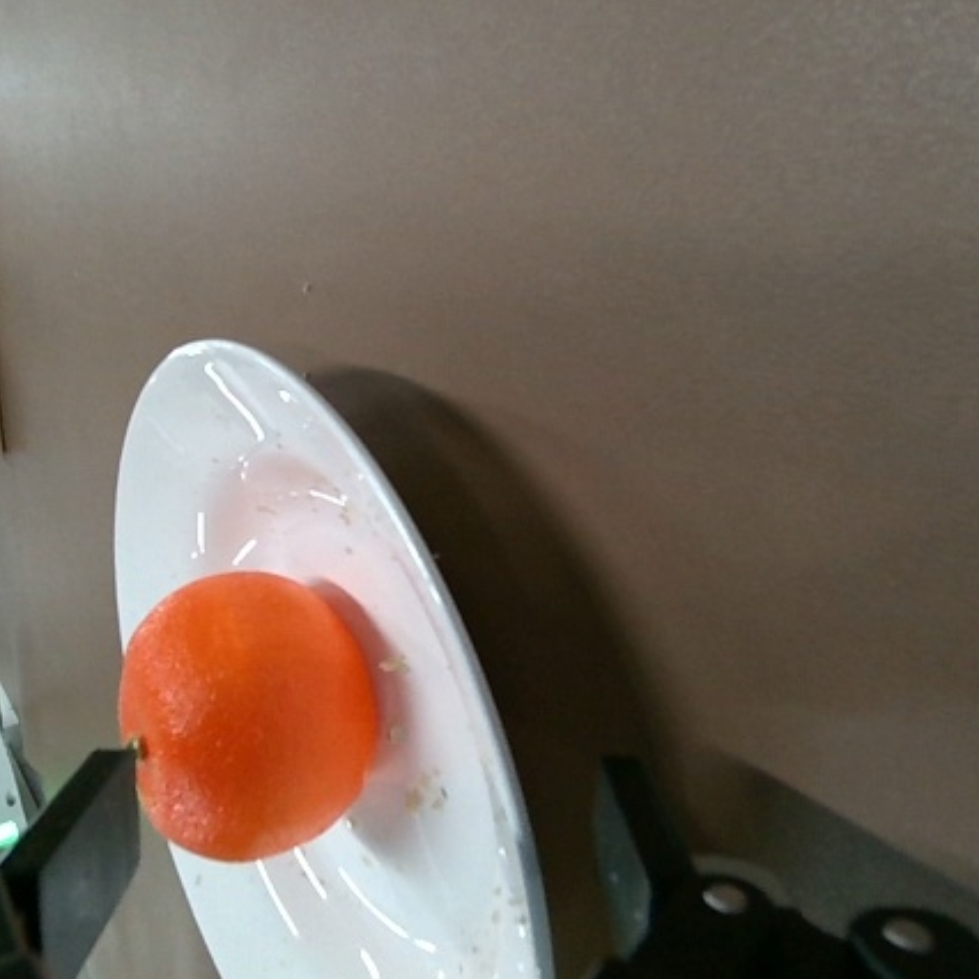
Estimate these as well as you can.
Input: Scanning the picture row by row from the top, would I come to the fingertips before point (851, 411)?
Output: no
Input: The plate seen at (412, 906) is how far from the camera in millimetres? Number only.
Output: 239
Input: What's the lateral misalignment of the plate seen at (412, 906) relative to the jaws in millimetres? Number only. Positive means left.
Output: -6
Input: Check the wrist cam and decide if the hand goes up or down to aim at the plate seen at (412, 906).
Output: down
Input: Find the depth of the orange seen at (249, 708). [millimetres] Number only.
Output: 210
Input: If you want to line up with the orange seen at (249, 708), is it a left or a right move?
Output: left
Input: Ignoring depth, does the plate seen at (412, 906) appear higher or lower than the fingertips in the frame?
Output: lower
